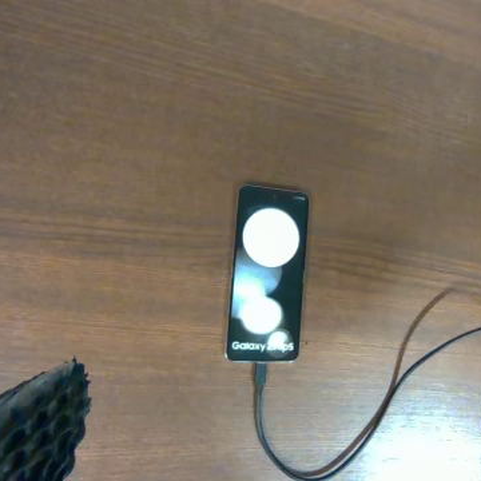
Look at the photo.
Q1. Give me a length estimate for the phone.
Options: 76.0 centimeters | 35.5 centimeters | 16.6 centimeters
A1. 16.6 centimeters

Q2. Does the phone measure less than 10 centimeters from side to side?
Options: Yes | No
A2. Yes

